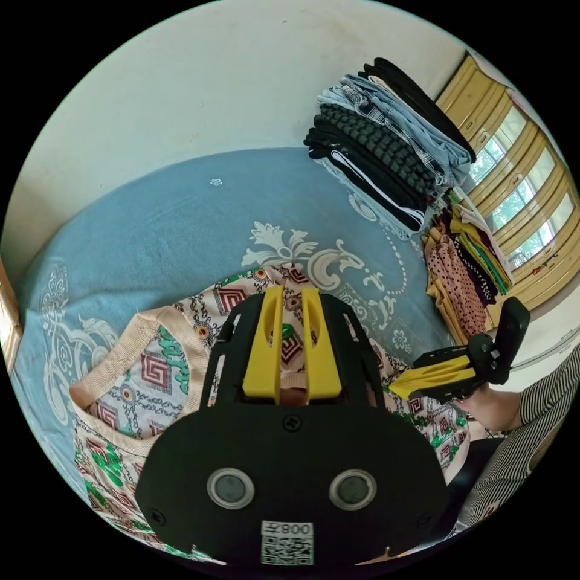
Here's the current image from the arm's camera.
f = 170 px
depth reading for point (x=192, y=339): 18.4 centimeters.
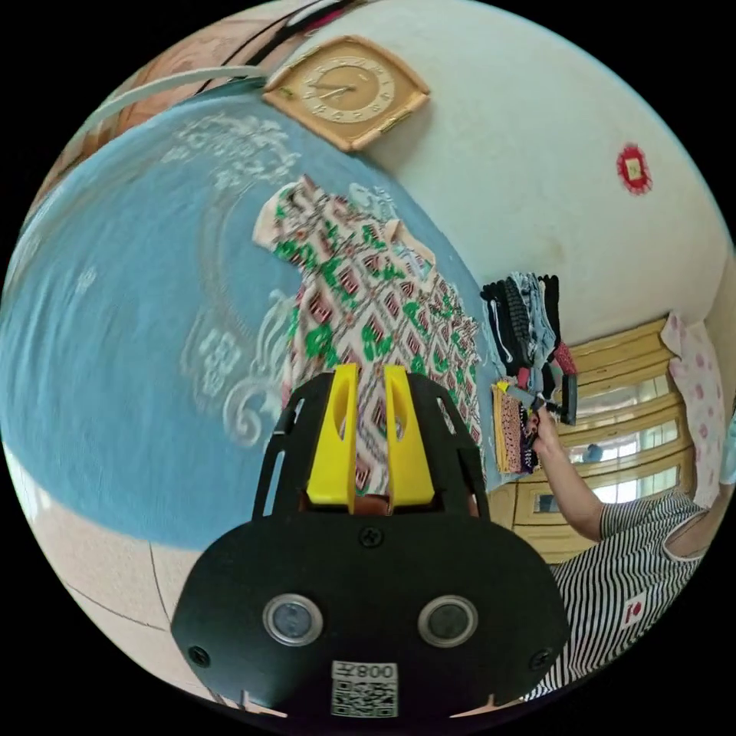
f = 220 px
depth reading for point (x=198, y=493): 13.2 centimeters.
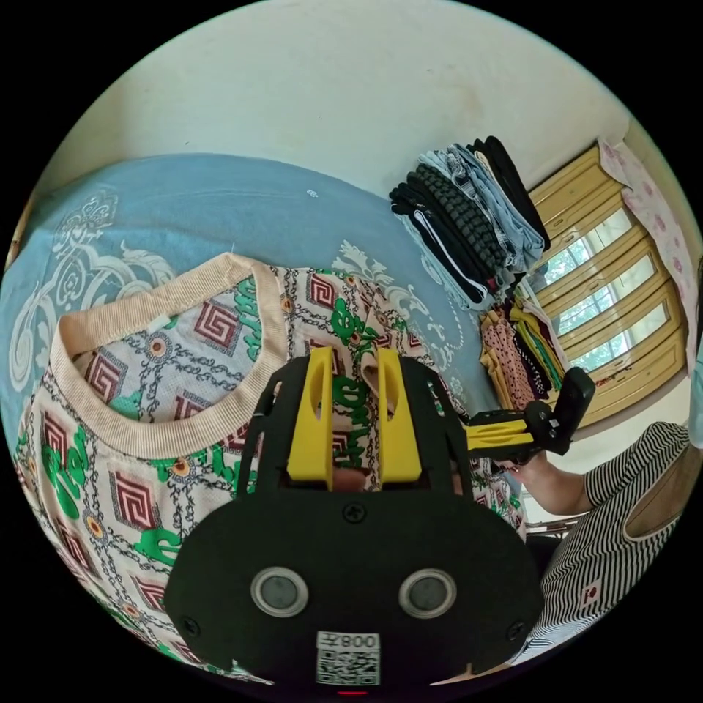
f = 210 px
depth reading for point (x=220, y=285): 17.9 centimeters.
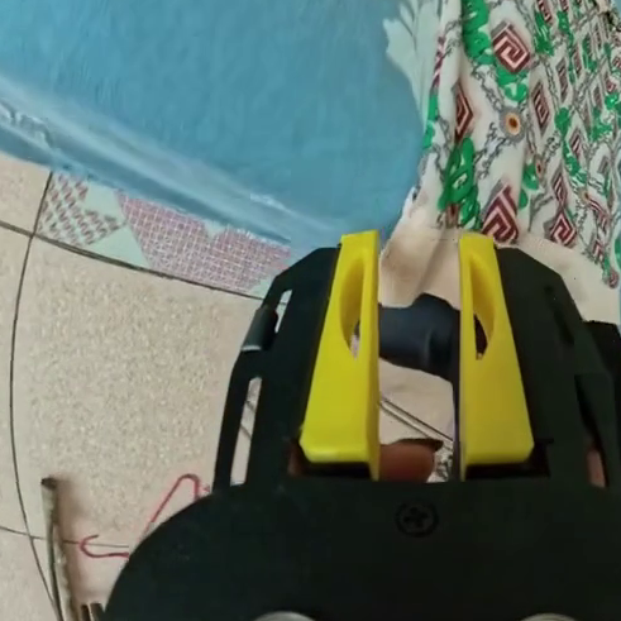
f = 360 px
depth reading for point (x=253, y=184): 16.7 centimeters.
